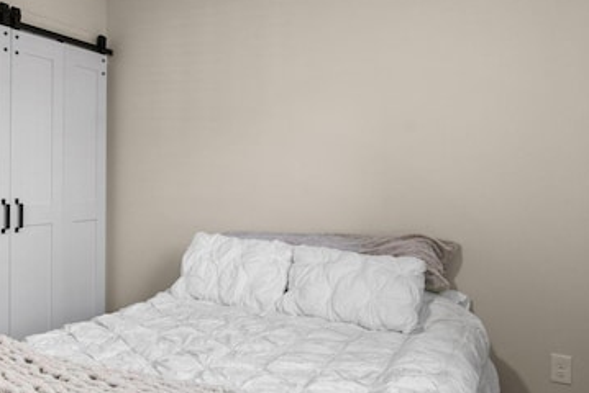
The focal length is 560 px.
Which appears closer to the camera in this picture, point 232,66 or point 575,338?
point 575,338

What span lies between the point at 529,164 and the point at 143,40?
231 centimetres

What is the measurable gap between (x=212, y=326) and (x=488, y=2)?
1898mm

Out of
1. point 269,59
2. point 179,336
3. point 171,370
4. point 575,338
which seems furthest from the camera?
point 269,59

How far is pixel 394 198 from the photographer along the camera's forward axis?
2841 mm

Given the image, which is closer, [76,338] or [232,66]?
[76,338]

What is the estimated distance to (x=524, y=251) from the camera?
2638 millimetres

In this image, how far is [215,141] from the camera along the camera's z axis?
3257mm

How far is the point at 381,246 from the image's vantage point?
267 centimetres

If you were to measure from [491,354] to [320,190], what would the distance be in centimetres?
111

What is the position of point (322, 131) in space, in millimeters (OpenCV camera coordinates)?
(135, -342, 2993)

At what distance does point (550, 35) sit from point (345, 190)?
3.70 ft

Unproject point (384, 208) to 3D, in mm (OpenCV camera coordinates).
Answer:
(433, 61, 2858)

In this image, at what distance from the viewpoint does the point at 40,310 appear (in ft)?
9.95

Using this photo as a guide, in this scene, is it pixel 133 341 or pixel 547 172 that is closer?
pixel 133 341

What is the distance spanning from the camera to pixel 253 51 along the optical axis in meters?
3.14

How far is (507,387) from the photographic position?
2.67m

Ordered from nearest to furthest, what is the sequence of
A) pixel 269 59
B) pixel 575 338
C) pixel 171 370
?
pixel 171 370
pixel 575 338
pixel 269 59

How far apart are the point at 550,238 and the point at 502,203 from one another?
235 mm

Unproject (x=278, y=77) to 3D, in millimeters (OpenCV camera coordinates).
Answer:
(-101, -656, 3088)

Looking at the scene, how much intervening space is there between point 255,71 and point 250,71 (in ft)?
0.11

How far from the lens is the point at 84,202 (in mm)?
3338

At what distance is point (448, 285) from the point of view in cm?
263
